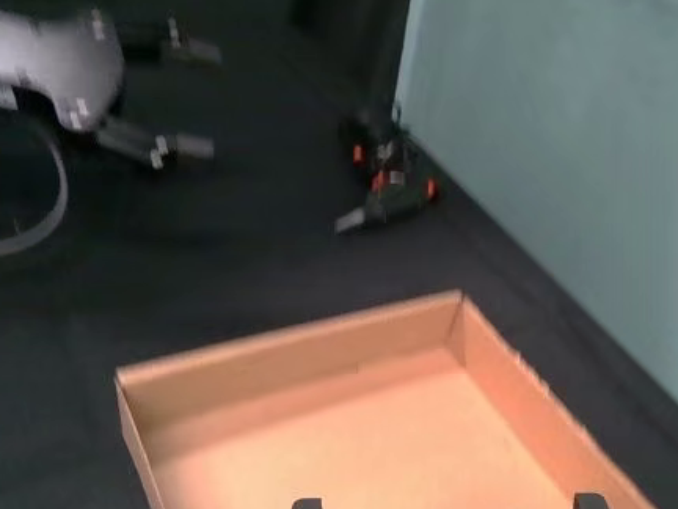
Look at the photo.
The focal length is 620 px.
<question>What distance separates the spot at column 278, row 492 from the camera in millimetres? Just the number.</question>
<answer>295</answer>
<question>Looking at this photo, what's the depth of the spot at column 553, row 382 in millimetres? Just the number.</question>
<answer>393</answer>
<question>In three-dimensional space, how far apart are the spot at column 670, row 168 and the spot at column 553, row 382 in millimetres? Just the number.</question>
<answer>409</answer>
<question>Distance from camera to the spot at column 524, row 151: does it exceed 2000 mm? Write 1 for yes and 0 for no.</question>
<answer>0</answer>
